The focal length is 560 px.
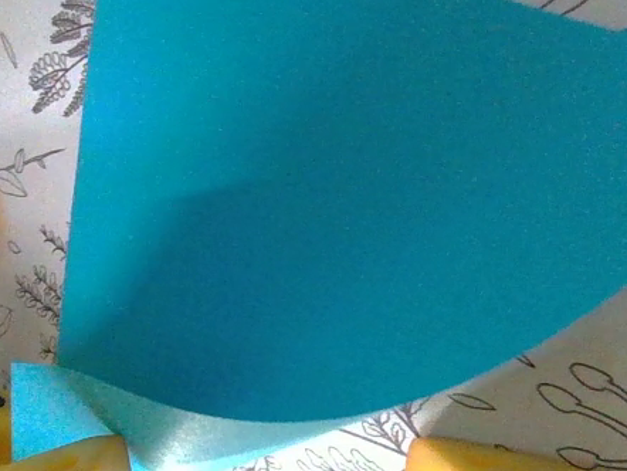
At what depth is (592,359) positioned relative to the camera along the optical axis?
7.7cm

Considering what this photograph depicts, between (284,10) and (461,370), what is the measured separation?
2.40 inches

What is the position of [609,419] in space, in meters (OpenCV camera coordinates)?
(0.040, 0.025, 0.077)

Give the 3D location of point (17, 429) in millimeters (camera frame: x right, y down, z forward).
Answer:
(-56, 37, 100)

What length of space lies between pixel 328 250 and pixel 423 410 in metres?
0.030

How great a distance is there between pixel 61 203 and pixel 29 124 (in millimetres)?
19

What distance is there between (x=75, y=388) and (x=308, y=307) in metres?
0.049

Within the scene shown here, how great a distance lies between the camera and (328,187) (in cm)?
8.7

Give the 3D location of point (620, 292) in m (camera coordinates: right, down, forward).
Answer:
(0.039, 0.007, 0.074)

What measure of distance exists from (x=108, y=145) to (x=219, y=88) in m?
0.028

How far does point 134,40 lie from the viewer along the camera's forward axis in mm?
99

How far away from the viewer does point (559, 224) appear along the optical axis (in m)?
0.075

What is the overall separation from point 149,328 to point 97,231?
0.073 ft

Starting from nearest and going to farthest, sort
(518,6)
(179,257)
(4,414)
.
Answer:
(518,6) → (179,257) → (4,414)

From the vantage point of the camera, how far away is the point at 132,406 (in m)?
0.108

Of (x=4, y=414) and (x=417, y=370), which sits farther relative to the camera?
(x=4, y=414)

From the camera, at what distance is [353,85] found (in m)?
0.083

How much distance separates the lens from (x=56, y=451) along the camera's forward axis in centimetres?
7.9

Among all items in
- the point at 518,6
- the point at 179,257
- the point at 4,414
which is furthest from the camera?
the point at 4,414

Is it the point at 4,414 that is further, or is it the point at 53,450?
the point at 4,414

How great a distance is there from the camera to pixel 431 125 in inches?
3.11

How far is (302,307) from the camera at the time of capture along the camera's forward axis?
92 millimetres

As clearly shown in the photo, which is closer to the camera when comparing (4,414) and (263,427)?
(263,427)
